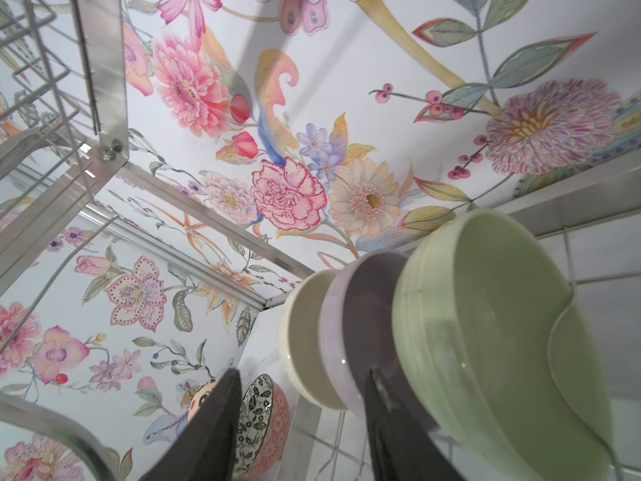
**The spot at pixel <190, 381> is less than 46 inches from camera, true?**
Yes

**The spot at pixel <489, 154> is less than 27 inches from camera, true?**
Yes

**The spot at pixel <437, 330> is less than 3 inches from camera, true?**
No

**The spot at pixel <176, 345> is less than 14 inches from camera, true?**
No

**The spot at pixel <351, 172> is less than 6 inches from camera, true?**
No

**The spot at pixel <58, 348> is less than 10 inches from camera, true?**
No

